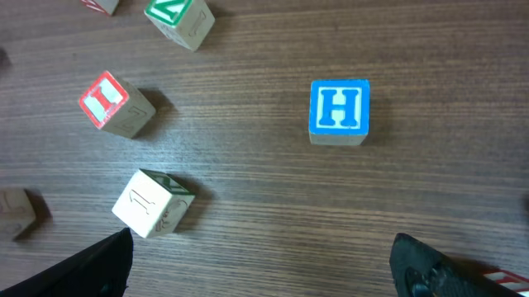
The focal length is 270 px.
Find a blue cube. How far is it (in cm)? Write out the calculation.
Location: (339, 115)
Opposite edges: (309, 112), (369, 112)
Span in pixels = 369 - 309 = 60 px
Actual span ≈ 3.0 cm
Depth = focal length * actual span / span in pixels = 270 * 3.0 / 60 = 13.5 cm
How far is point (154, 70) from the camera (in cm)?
20.6
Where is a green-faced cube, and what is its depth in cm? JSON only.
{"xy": [183, 17], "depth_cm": 17.4}
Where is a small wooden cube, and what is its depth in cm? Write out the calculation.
Location: (118, 110)
Opposite edges: (97, 127), (134, 87)
Span in pixels = sqrt((134 - 97)^2 + (127 - 87)^2) = 54 px
Actual span ≈ 3.6 cm
Depth = focal length * actual span / span in pixels = 270 * 3.6 / 54 = 18.0 cm
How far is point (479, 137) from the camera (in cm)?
15.2
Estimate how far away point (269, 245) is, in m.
0.17
